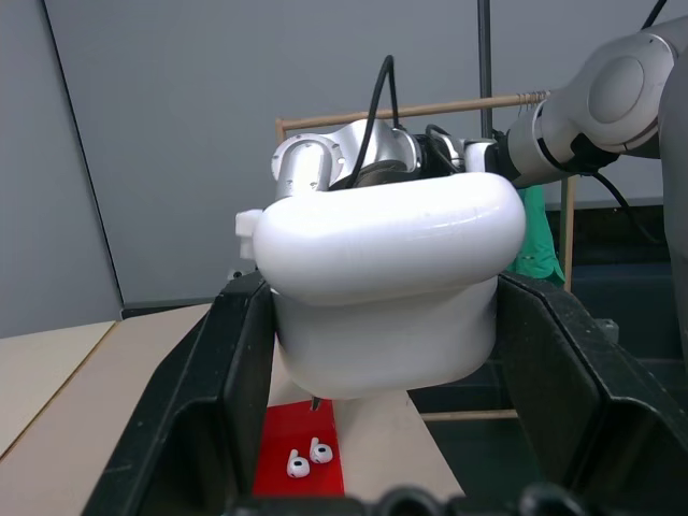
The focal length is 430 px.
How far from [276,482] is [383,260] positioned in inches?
12.22

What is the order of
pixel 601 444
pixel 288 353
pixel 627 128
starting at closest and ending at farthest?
pixel 601 444 < pixel 288 353 < pixel 627 128

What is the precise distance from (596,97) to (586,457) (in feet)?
0.96

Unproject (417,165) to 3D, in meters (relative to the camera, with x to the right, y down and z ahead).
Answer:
(0.057, -0.073, 0.334)

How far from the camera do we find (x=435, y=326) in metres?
0.09

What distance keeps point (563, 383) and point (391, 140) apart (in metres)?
0.28

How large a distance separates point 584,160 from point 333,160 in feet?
0.63

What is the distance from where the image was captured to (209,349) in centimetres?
6.8

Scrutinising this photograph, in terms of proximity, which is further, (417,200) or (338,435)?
(338,435)

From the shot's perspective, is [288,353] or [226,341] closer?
[226,341]

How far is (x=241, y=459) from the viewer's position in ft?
0.22

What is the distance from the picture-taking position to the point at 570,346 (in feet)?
0.21

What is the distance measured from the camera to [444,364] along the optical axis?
92 mm

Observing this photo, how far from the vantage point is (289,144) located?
0.33 meters

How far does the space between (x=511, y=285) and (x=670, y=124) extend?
241 millimetres

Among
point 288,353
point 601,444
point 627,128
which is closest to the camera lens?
point 601,444

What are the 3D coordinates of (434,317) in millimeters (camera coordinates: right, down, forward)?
(19, 12, 89)

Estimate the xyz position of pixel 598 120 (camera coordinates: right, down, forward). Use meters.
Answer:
(0.172, -0.093, 0.286)

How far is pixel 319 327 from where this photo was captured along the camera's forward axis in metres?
0.09

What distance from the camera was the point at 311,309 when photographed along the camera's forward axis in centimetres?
8.9

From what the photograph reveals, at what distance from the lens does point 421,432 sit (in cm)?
36.3

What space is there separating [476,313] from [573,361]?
27mm

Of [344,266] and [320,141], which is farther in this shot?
[320,141]
